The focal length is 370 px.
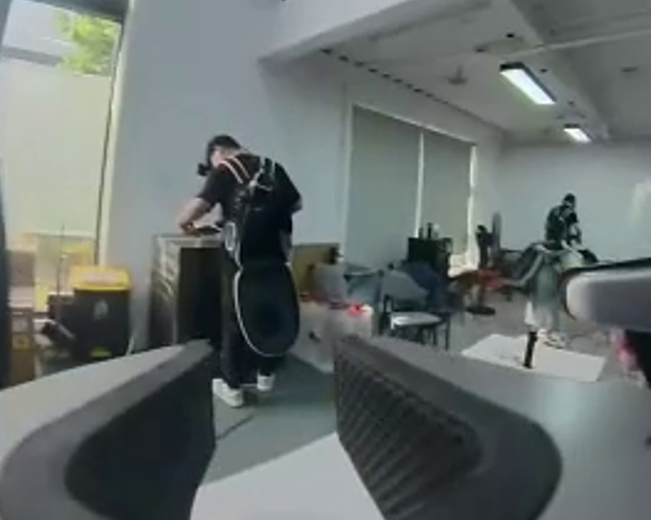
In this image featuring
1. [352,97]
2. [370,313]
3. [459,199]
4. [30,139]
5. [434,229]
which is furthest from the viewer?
[459,199]

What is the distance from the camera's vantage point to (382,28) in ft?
8.607

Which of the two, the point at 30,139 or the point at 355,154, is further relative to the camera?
the point at 355,154

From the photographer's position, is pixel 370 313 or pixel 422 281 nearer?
pixel 370 313

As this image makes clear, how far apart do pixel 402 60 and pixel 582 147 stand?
3.649 meters

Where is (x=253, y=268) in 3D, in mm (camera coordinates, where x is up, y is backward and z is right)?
(-47, -1768, -333)

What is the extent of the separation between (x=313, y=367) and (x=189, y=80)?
2.322m

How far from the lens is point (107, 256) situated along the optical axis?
2.370 meters

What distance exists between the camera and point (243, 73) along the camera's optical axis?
108.88 inches

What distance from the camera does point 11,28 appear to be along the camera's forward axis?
1.705 meters

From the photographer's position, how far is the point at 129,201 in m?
2.393

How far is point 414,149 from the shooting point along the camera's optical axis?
4645mm

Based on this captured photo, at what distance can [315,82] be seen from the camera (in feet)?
10.868

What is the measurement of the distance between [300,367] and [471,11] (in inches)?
109.65

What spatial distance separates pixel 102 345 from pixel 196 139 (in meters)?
1.605

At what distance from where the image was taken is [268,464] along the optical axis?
624mm

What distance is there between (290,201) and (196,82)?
1.441m

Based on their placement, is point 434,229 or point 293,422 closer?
point 293,422

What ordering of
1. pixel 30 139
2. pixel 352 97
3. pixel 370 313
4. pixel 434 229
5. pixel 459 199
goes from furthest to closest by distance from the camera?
pixel 459 199, pixel 434 229, pixel 352 97, pixel 370 313, pixel 30 139

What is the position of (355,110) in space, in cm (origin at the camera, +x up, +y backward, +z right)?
(157.6, -379.3, 35.0)

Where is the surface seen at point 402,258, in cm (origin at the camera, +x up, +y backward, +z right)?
(0.1, -475.8, 95.0)

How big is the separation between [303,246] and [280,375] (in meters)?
1.352

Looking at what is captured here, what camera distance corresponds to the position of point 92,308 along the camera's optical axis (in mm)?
2064
